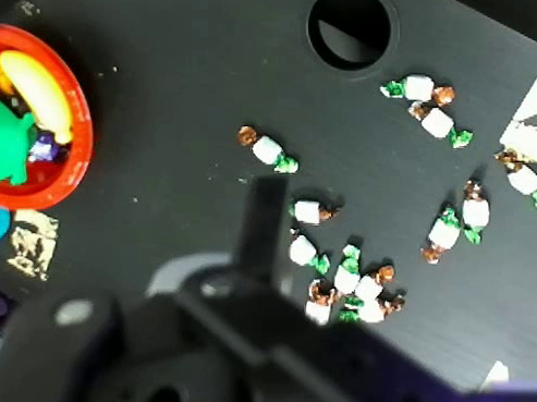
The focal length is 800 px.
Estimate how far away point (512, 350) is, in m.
0.722
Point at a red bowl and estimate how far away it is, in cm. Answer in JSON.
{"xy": [55, 177], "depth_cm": 73.5}
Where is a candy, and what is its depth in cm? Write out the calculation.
Position in the image: (257, 141)
Edge pixels: (241, 127), (292, 172)
Apparent size = sqrt((292 - 241)^2 + (172 - 127)^2) = 68 px
True size: about 6.1 cm
Distance from the camera = focal length * true size / apparent size = 800 * 6.1 / 68 = 71.8 cm
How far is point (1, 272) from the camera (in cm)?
83.3
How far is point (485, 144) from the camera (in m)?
0.677
